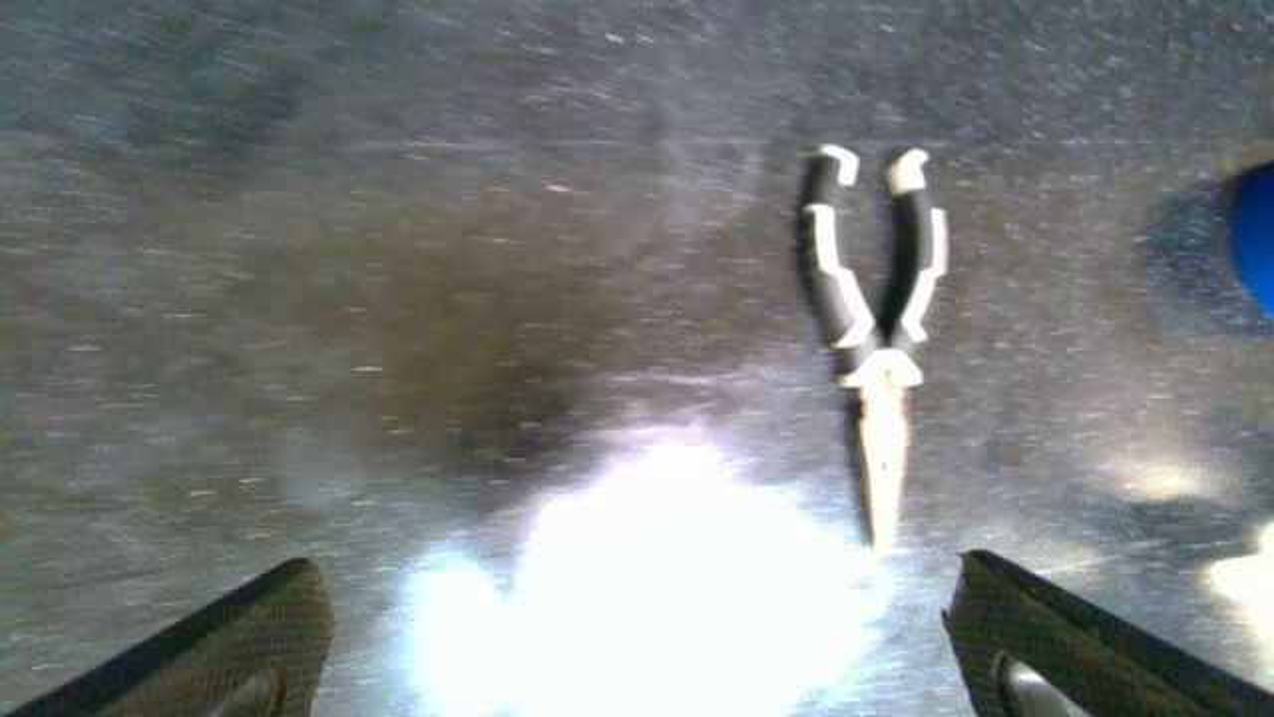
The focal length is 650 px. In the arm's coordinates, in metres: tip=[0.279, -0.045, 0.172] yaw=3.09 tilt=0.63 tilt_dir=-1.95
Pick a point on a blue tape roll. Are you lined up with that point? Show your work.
Blue tape roll: pixel (1249, 259)
Where the gripper would land if lowered straight down: (557, 498)
Error right in the picture ≈ 0.320 m
Error up in the picture ≈ 0.114 m
Picture right, in the arm's axes = (cos(yaw), sin(yaw)) = (cos(3.09), sin(3.09)) = (-0.999, 0.052)
Picture up, in the arm's axes = (-sin(yaw), cos(yaw)) = (-0.052, -0.999)
Move = error right × picture right + error up × picture up = 0.320 × (-0.999, 0.052) + 0.114 × (-0.052, -0.999) = (-0.326, -0.097) m
Target = tip + move = (0.279, -0.045) + (-0.326, -0.097) = (-0.047, -0.142) m
Distance to move = √((-0.326)² + (-0.097)²) = 0.340 m
Lined up (within 0.02 m)? 0.340 ≥ 0.02, so no
